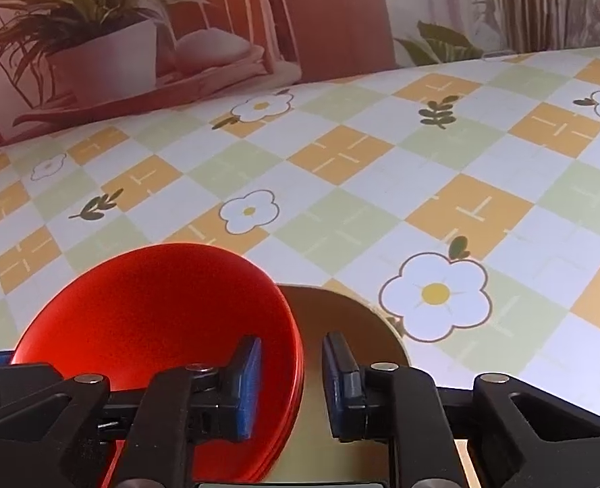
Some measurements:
Estimate the camera's range to the point at [587, 420]. (Unit: centimetres) Digits only.
7.0
How far does the point at [183, 168] lie from the point of view of this shot? (Unit: centimetres) Digits only.
40.0
What's the distance to the point at [3, 99] from the camera position? (Unit: centimetres) Digits only.
56.9
how far away is the point at [552, 152] from the camera in this shot
(Unit: centimetres) Digits only.
31.1
Tell me the distance between the camera and the point at [395, 36]. (Unit: centimetres) Digits only.
55.4
Looking at this photo, would you say the point at [416, 175] is nearer to the camera than the point at [166, 173]?
Yes.
